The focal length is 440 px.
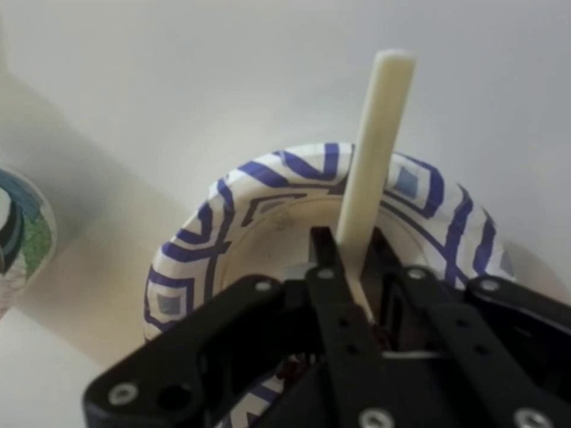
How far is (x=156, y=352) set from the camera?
0.093 m

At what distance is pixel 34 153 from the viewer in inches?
7.41

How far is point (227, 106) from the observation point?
186mm

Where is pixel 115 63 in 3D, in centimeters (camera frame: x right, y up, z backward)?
(-7.1, 6.3, -18.0)

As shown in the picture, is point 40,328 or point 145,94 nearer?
point 145,94

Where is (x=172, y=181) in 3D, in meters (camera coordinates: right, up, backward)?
(-0.051, 0.015, -0.194)

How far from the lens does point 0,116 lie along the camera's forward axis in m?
0.184

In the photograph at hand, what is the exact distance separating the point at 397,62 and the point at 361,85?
0.201ft

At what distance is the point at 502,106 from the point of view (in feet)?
0.627

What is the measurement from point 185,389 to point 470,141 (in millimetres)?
163

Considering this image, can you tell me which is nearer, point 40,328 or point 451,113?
point 451,113

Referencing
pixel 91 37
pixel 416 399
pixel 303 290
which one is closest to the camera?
pixel 416 399

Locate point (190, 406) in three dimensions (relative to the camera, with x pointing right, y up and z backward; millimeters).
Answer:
(-19, -38, -84)

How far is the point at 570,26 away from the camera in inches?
7.21

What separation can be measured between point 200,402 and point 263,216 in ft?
0.355

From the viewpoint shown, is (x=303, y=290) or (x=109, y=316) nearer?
(x=303, y=290)

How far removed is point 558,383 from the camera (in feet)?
0.347

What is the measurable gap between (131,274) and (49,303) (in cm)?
4.4

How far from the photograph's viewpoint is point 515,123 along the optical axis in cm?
19.3

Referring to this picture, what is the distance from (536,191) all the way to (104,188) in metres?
0.194

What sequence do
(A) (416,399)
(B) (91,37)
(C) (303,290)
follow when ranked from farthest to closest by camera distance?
(B) (91,37), (C) (303,290), (A) (416,399)

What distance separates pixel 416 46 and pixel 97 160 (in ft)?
0.476

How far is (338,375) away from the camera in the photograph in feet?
0.261
